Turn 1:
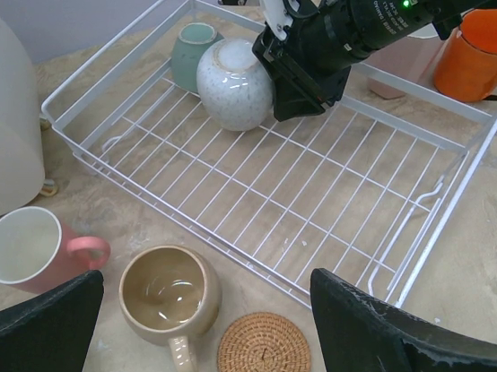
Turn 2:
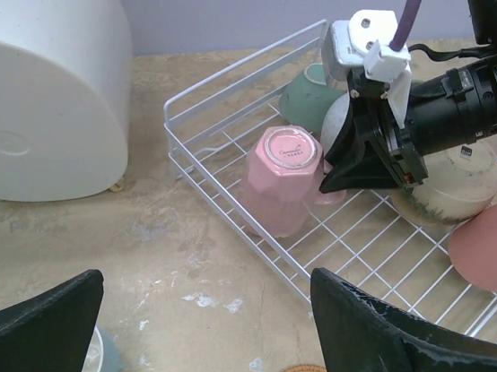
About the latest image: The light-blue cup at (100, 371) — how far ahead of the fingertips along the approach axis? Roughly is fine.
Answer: 2 cm.
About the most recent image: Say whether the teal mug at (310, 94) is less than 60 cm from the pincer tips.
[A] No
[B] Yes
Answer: B
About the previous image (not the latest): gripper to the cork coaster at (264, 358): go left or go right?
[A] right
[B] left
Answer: A
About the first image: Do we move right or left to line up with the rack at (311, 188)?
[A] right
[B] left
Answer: A
